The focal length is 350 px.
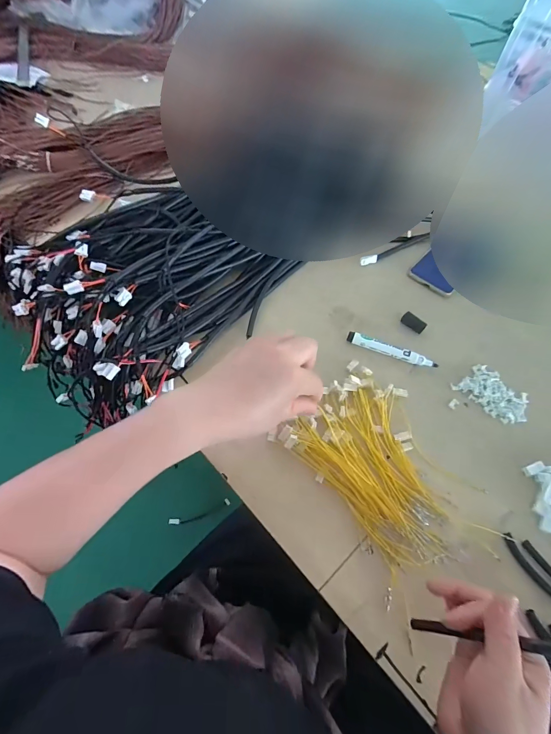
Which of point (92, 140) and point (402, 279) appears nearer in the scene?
point (402, 279)

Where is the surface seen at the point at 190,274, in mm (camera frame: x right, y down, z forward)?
(-118, -128, 479)

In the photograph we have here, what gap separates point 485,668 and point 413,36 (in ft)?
3.270

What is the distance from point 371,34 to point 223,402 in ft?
2.883

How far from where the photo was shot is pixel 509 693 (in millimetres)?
227

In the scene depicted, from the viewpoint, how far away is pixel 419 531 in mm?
370

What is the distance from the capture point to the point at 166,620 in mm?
353

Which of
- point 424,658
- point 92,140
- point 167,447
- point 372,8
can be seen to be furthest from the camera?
point 372,8

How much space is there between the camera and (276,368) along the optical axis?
26.2 centimetres

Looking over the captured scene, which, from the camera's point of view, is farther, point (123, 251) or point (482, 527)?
point (123, 251)

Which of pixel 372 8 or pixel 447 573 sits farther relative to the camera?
pixel 372 8

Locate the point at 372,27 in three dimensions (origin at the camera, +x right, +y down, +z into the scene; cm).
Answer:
(20.1, -70.4, 71.6)

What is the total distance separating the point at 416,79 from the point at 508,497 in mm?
778

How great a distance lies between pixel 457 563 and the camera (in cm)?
35.7

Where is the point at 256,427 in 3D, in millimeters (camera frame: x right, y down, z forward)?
(-15, 48, 274)

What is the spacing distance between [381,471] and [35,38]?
128.4cm

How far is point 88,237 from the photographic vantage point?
0.473 m

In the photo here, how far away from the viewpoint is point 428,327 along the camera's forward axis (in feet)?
1.662

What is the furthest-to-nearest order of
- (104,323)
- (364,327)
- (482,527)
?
(364,327), (104,323), (482,527)

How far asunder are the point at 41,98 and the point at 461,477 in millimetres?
1106

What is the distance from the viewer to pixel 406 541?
1.191 ft

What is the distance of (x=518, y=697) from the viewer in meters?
0.227

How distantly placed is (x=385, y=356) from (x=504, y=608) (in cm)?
30.4
